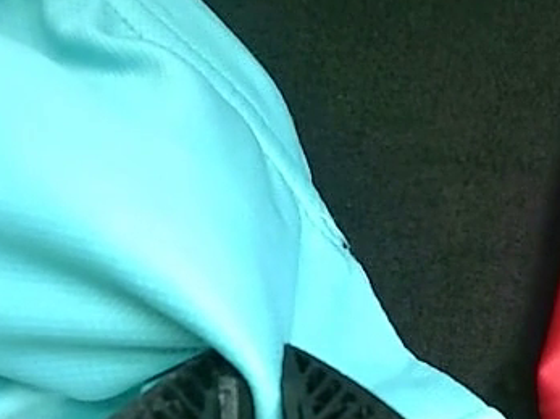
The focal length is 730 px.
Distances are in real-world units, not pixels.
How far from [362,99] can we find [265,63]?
31 mm

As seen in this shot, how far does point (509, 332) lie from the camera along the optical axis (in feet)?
0.735

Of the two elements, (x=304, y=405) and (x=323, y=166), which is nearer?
(x=304, y=405)

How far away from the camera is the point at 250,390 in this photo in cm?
12.6

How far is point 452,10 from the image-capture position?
0.221 meters

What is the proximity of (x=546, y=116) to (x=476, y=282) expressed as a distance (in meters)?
0.054

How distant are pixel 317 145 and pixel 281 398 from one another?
0.361 ft

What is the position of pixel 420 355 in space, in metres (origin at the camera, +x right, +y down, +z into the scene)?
(0.044, 0.045, 0.225)

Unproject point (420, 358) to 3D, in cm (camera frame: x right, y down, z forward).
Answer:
(4.4, 4.6, 22.5)

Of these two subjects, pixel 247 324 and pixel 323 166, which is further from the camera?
pixel 323 166

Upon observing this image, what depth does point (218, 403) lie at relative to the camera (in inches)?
4.76

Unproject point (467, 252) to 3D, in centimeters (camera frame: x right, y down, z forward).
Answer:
(5.7, 1.3, 22.3)

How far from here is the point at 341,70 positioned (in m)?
0.222

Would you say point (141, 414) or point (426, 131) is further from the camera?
point (426, 131)

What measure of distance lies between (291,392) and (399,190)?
0.112 meters

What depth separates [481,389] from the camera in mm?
225

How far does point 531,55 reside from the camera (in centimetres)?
22.1

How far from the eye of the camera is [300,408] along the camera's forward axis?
116mm

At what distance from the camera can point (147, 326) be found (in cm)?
13.3

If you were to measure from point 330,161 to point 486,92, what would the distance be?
51 mm

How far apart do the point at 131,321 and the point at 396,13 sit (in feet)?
0.437
